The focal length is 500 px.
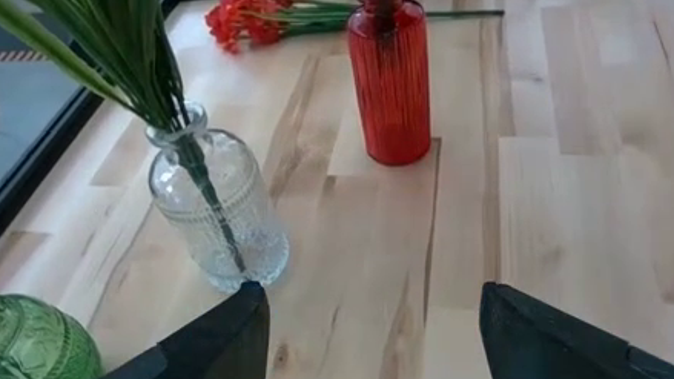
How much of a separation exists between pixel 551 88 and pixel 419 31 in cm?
16.2

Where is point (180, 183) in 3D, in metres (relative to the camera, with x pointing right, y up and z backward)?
(-0.087, 0.003, -0.275)

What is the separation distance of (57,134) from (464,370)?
1.407 feet

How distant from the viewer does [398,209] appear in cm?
36.0

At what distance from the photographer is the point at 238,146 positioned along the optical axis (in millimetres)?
293

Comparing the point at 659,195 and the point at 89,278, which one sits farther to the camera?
the point at 89,278

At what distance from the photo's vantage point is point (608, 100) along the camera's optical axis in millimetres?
400

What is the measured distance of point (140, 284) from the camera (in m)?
0.352

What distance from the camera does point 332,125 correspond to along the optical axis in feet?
1.443

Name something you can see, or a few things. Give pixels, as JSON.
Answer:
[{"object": "clear vase", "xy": [220, 212]}]

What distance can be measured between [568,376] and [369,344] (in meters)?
0.229

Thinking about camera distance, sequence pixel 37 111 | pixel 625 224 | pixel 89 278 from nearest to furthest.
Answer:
pixel 625 224 < pixel 89 278 < pixel 37 111

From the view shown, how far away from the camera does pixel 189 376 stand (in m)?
0.064

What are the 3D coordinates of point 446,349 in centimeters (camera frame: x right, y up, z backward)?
(6.2, -9.2, -28.1)

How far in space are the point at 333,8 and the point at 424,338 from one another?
38.7 centimetres

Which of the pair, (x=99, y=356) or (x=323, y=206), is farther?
(x=323, y=206)

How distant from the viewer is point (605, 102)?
400 millimetres

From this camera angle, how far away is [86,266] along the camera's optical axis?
374 millimetres
